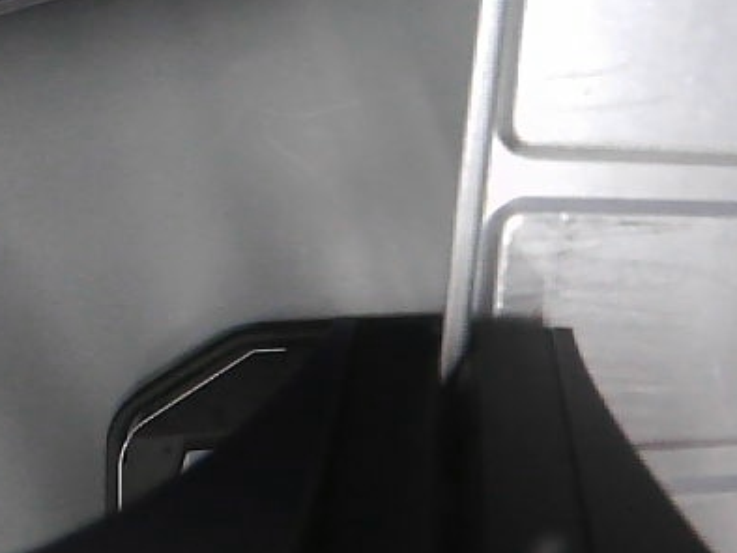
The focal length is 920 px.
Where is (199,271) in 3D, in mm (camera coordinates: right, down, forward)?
(-184, -6, 1029)

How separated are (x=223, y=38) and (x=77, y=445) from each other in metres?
0.48

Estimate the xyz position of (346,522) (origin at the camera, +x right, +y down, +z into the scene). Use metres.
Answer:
(-0.002, 0.022, 0.088)

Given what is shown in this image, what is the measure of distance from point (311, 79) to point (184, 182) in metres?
0.18

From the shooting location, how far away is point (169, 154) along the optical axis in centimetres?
100.4

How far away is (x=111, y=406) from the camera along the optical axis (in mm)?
1121

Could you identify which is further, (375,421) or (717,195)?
(717,195)

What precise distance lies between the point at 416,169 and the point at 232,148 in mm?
205

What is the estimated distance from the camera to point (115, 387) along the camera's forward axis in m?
1.08

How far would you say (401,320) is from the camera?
12.2cm

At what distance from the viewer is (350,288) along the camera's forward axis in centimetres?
104.7

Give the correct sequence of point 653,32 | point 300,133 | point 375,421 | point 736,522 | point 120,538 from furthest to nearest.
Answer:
point 300,133 > point 736,522 > point 653,32 > point 375,421 > point 120,538

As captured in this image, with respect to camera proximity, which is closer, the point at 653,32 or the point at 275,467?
the point at 275,467

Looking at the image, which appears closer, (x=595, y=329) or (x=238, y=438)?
(x=238, y=438)

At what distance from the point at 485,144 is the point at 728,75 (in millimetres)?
39

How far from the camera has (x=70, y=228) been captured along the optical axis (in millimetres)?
1003

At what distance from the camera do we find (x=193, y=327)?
3.425ft

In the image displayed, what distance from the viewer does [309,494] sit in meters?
0.08

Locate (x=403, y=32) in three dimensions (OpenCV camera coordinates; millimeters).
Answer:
(37, -264, 982)

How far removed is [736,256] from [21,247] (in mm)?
945

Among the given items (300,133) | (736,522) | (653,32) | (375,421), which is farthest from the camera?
(300,133)

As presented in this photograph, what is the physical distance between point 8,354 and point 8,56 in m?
0.31

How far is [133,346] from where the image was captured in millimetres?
1027
